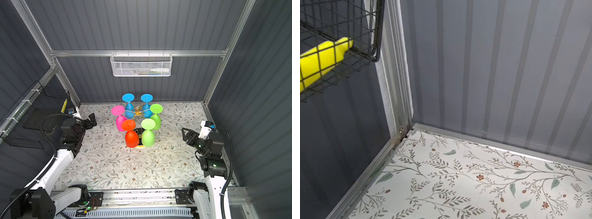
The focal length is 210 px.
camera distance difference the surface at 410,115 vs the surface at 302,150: 21.6 centimetres
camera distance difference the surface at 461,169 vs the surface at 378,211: 6.5 centimetres
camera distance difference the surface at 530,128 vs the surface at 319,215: 7.6 centimetres
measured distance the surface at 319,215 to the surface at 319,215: 0.1 centimetres
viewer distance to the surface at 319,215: 41.5 centimetres
